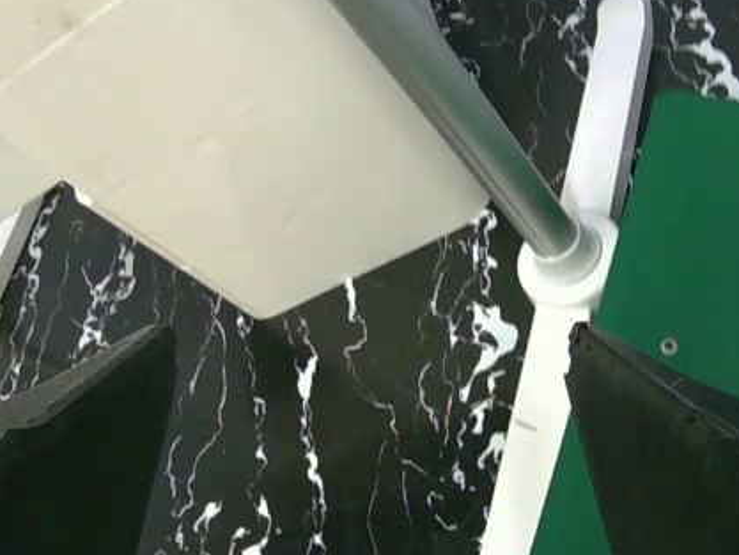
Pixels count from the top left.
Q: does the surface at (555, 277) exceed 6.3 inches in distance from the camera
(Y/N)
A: Y
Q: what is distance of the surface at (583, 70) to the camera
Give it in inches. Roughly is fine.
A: From the lens, the surface at (583, 70) is about 17 inches away.
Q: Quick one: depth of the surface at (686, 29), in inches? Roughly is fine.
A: In this image, the depth of the surface at (686, 29) is roughly 16 inches.
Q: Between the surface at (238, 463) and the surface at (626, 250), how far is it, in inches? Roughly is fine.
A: The vector from the surface at (626, 250) to the surface at (238, 463) has a length of 11 inches.
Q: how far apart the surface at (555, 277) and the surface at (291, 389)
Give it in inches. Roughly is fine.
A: The actual distance between the surface at (555, 277) and the surface at (291, 389) is close to 7 inches.
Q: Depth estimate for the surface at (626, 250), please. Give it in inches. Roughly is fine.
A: The range from the camera to the surface at (626, 250) is 11 inches.
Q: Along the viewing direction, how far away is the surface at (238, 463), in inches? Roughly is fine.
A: The z-distance from the camera to the surface at (238, 463) is 17 inches.
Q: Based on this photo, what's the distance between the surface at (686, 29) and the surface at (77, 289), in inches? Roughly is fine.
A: The Euclidean distance from the surface at (686, 29) to the surface at (77, 289) measures 21 inches.
